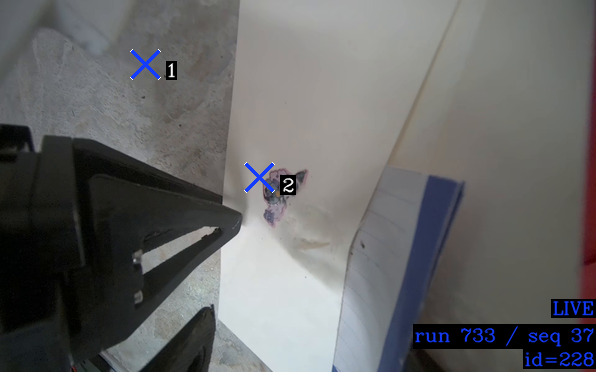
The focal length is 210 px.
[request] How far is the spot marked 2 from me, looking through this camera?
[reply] 13.5 centimeters
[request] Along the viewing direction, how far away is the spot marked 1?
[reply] 15.3 centimeters
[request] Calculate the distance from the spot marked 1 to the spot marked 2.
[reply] 11.8 centimeters
